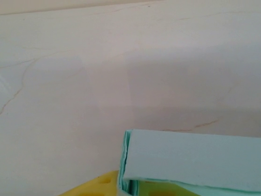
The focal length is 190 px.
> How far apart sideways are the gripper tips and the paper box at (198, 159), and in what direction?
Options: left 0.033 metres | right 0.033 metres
right 0.033 metres
